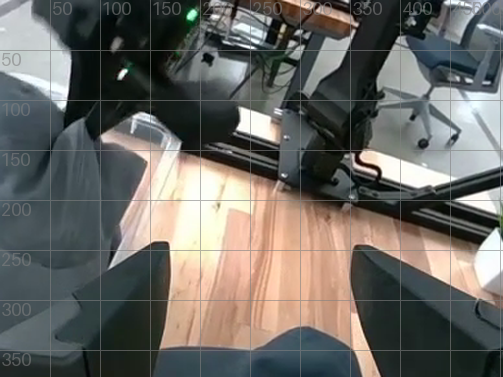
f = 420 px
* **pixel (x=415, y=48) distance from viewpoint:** 118.6 inches.
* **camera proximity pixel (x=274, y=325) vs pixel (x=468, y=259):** Pixel (x=274, y=325).
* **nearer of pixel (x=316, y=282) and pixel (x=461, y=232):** Pixel (x=316, y=282).
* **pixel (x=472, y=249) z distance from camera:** 26.4 inches.
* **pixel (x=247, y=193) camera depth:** 23.8 inches.
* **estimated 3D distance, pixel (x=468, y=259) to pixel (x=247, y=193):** 13.8 inches.
